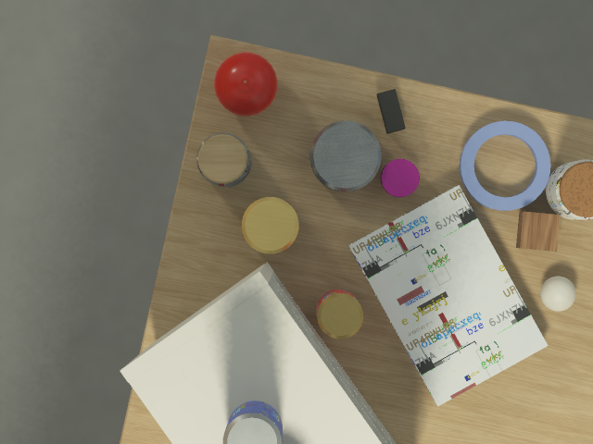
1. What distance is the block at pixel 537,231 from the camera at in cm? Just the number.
243
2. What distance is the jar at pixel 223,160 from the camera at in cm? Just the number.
235
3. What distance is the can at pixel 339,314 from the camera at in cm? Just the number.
234
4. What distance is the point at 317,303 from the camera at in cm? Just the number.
247
